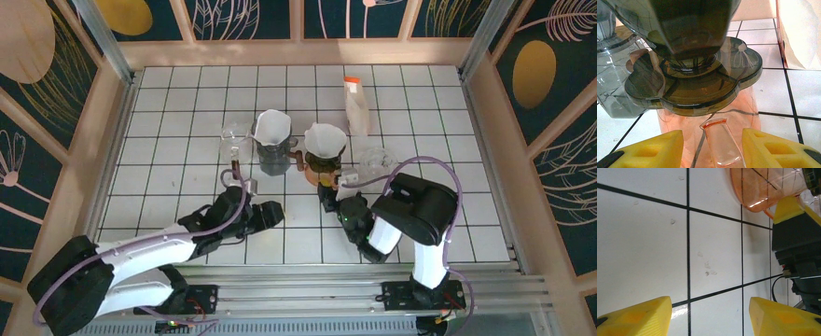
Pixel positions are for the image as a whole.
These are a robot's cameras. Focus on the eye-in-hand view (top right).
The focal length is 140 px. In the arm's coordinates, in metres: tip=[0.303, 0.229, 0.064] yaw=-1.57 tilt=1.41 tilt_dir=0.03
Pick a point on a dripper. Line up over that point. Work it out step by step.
Dripper: pixel (691, 38)
Where the gripper would land: (711, 136)
Gap right in the image ≈ 0.000 m
Gap up in the image ≈ 0.009 m
Image right, in the arm's axes = (cos(yaw), sin(yaw)) = (cos(-1.57), sin(-1.57)) = (0.001, -1.000)
Image up, in the arm's axes = (-sin(yaw), cos(yaw)) = (1.000, 0.001)
Move = gap right × image right + gap up × image up = 0.000 × (0.001, -1.000) + 0.009 × (1.000, 0.001) = (0.009, 0.000) m
Goal = tip + move = (0.303, 0.229) + (0.009, 0.000) = (0.312, 0.229) m
Length of the move = √(0.009² + 0.000²) = 0.009 m
Lined up before moving (within 0.02 m)? 0.009 < 0.02, so yes
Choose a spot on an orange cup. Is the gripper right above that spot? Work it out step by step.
Orange cup: pixel (747, 115)
Where the gripper would land: (711, 136)
Gap right in the image ≈ 0.036 m
Gap up in the image ≈ 0.059 m
Image right, in the arm's axes = (cos(yaw), sin(yaw)) = (cos(-1.57), sin(-1.57)) = (0.001, -1.000)
Image up, in the arm's axes = (-sin(yaw), cos(yaw)) = (1.000, 0.001)
Move = gap right × image right + gap up × image up = 0.036 × (0.001, -1.000) + 0.059 × (1.000, 0.001) = (0.059, -0.036) m
Goal = tip + move = (0.303, 0.229) + (0.059, -0.036) = (0.362, 0.193) m
Length of the move = √(0.059² + (-0.036)²) = 0.069 m
Lined up (within 0.02 m)? 0.069 ≥ 0.02, so no
